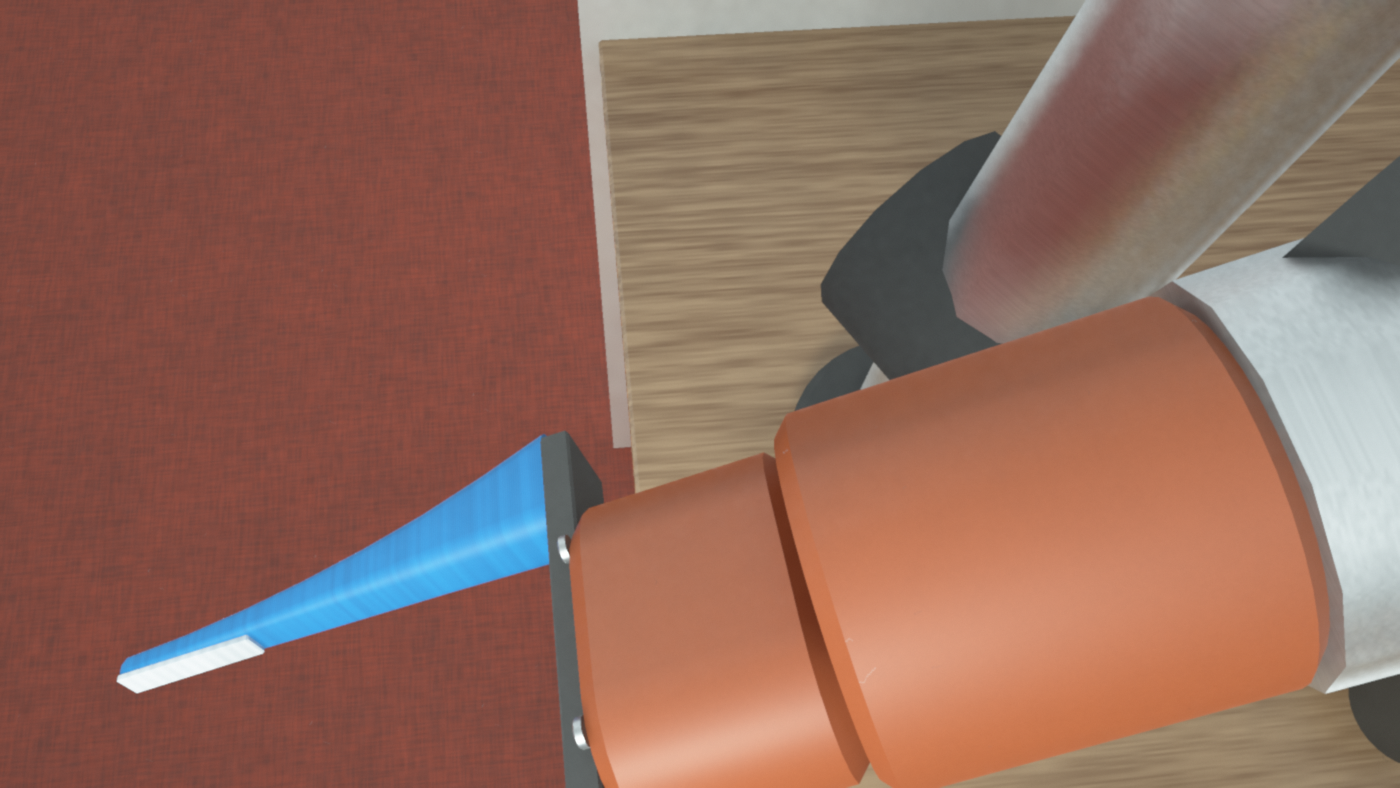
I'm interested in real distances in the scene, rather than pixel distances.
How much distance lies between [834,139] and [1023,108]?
32.8 cm

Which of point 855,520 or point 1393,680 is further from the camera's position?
point 1393,680

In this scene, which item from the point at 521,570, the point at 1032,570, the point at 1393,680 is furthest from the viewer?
the point at 1393,680

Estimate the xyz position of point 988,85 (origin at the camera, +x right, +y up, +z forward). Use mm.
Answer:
(169, 180, 651)

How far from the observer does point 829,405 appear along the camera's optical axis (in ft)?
0.591

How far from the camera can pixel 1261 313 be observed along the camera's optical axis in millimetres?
157

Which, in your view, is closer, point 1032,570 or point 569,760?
point 1032,570

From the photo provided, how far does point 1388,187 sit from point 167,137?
156.3cm

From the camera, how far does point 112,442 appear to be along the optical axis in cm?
130.7

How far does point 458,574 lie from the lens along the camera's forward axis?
0.704 feet

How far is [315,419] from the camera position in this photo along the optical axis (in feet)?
4.361

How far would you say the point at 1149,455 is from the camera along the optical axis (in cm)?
15.1

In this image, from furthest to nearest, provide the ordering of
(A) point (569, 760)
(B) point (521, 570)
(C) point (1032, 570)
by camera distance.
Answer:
(B) point (521, 570), (A) point (569, 760), (C) point (1032, 570)

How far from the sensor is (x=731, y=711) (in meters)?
0.164

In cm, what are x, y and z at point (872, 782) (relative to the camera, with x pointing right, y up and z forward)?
(7.8, -17.6, 50.5)

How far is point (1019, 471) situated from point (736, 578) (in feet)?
0.154

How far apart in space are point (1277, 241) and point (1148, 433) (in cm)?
54.4

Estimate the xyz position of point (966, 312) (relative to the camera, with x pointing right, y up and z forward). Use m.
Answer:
(0.085, 0.026, 0.356)

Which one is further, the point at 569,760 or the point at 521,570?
the point at 521,570

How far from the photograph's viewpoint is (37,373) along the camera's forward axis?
1.334m

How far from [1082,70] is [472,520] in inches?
7.28

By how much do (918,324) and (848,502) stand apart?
0.219 meters

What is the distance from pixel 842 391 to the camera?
538mm
